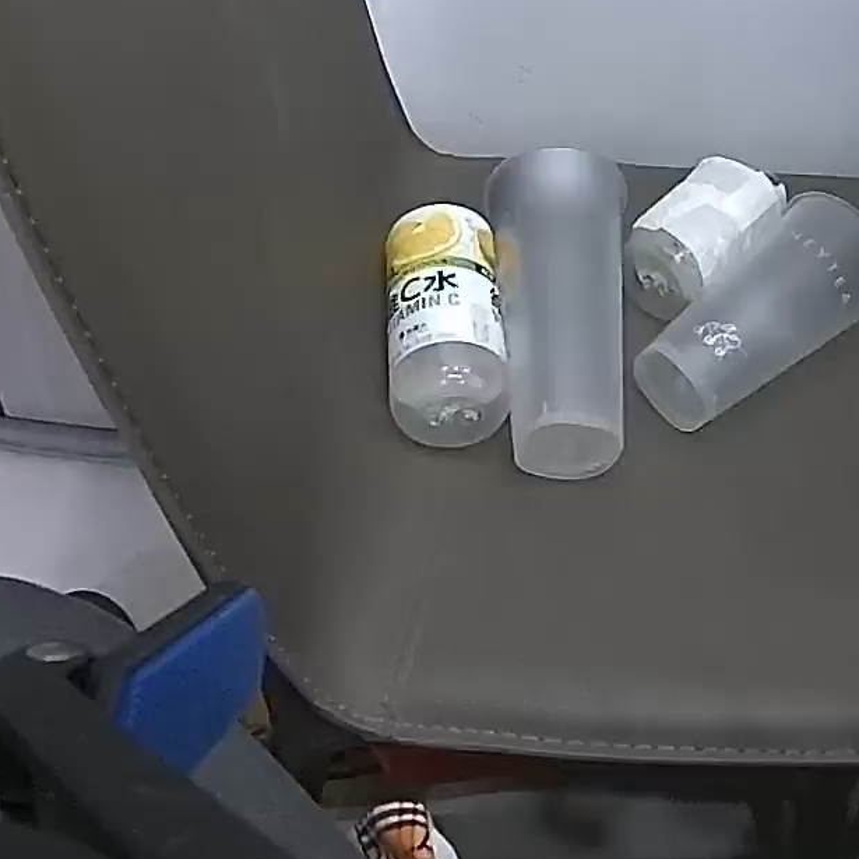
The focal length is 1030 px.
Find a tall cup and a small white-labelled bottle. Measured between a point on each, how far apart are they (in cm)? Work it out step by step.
Tall cup: pixel (560, 316), depth ≈ 53.2 cm
Small white-labelled bottle: pixel (704, 233), depth ≈ 57.8 cm
Offset in the image plane ≈ 9.3 cm
Depth offset = 57.8 − 53.2 = 4.6 cm
Distance = √(offset in the image plane² + depth offset²) = √(9.3² + 4.6²) = 10.4 cm
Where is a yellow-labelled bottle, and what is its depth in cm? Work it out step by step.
Position in the image: (443, 324)
Opposite edges: (386, 327), (502, 324)
Size in the image = √((502 − 386)² + (327 − 324)²) = 116 px
Actual size ≈ 5.8 cm
Depth = focal length × actual size / size in the image = 1030 × 5.8 / 116 = 51.5 cm
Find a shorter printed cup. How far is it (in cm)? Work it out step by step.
Position in the image: (764, 309)
Opposite edges: (725, 258), (794, 365)
Size in the image = √((794 − 725)² + (365 − 258)²) = 127 px
Actual size ≈ 7.0 cm
Depth = focal length × actual size / size in the image = 1030 × 7.0 / 127 = 56.8 cm
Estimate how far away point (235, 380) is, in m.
0.376
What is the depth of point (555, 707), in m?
0.423
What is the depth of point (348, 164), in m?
0.529
